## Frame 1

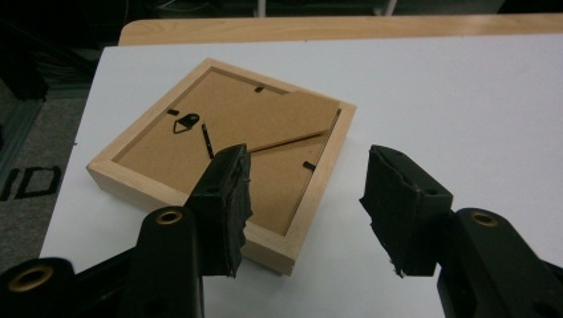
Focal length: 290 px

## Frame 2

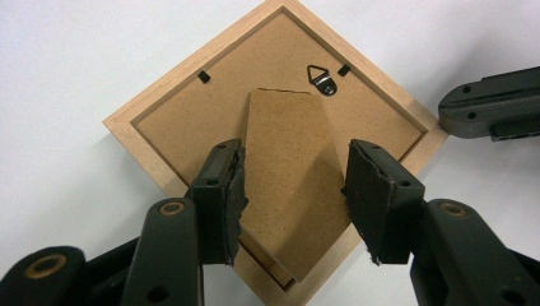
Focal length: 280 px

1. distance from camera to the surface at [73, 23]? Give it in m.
Roughly 0.177 m.
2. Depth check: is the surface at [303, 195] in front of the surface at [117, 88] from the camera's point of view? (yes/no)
Yes
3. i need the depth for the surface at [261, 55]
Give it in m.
0.147 m from the camera.
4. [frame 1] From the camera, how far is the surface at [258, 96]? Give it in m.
Depth: 0.206 m.
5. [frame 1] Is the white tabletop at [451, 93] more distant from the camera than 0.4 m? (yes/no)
No
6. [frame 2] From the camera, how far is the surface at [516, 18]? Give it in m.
0.200 m from the camera.
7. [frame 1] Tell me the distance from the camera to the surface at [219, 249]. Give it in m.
Roughly 0.076 m from the viewpoint.
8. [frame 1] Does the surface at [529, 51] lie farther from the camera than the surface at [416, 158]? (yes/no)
Yes
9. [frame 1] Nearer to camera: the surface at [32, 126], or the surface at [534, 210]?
The surface at [534, 210] is nearer.
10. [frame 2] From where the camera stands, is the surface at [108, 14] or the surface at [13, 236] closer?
I'd say the surface at [13, 236].
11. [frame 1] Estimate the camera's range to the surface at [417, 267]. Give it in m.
It's about 0.080 m away.
